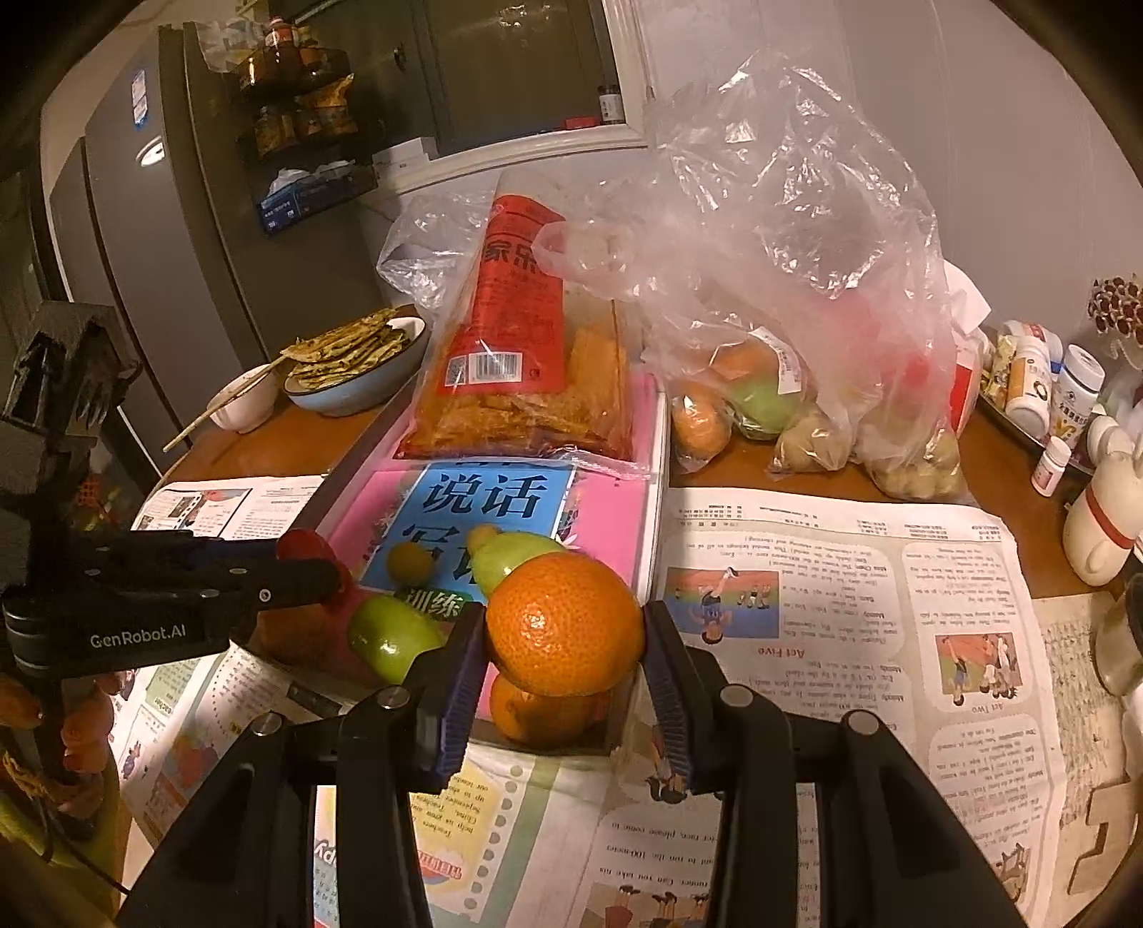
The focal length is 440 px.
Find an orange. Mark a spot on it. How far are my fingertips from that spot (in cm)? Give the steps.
Where the fingertips would meet: at (570, 619), depth: about 12.9 cm
Orange: at (565, 623), depth: about 10.2 cm
Ahead = object depth - fingertip depth = 10.2 - 12.9 = -2.7 cm
Right of the fingertips: about -0.1 cm
Down from the fingertips: about -0.7 cm
Total distance = sqrt(ahead^2 + right^2 + down^2) = sqrt((-2.7)^2 + (-0.1)^2 + (-0.7)^2) = 2.8 cm
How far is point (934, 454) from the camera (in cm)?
20.5
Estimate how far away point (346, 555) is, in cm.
26.2
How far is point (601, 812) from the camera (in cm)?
14.5
